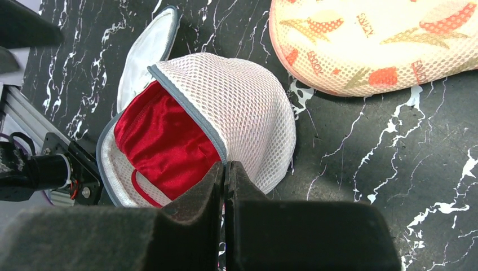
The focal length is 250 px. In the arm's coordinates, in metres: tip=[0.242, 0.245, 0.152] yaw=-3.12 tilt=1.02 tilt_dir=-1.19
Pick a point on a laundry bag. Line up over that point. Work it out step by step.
Laundry bag: pixel (209, 115)
Where the gripper would land: (254, 162)
Offset right in the image ~ -0.007 m
Offset up in the image ~ 0.030 m
Image right, in the arm's axes = (cos(yaw), sin(yaw)) = (cos(-3.12), sin(-3.12)) = (-1.000, -0.022)
Image up, in the arm's axes = (-sin(yaw), cos(yaw)) = (0.022, -1.000)
Move = offset right * image right + offset up * image up = -0.007 * (-1.000, -0.022) + 0.030 * (0.022, -1.000) = (0.008, -0.030) m
Target = tip + move = (0.242, 0.245) + (0.008, -0.030) = (0.250, 0.215) m
Distance to move = sqrt(0.008**2 + (-0.030)**2) = 0.031 m
Lined up before the move (within 0.02 m)? 0.031 >= 0.02, so no
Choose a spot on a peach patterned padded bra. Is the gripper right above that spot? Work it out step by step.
Peach patterned padded bra: pixel (361, 48)
Where the gripper would land: (254, 162)
Offset right in the image ~ 0.075 m
Offset up in the image ~ 0.090 m
Image right, in the arm's axes = (cos(yaw), sin(yaw)) = (cos(-3.12), sin(-3.12)) = (-1.000, -0.022)
Image up, in the arm's axes = (-sin(yaw), cos(yaw)) = (0.022, -1.000)
Move = offset right * image right + offset up * image up = 0.075 * (-1.000, -0.022) + 0.090 * (0.022, -1.000) = (-0.073, -0.092) m
Target = tip + move = (0.242, 0.245) + (-0.073, -0.092) = (0.169, 0.153) m
Distance to move = sqrt((-0.073)**2 + (-0.092)**2) = 0.117 m
Lined up (within 0.02 m)? 0.117 >= 0.02, so no
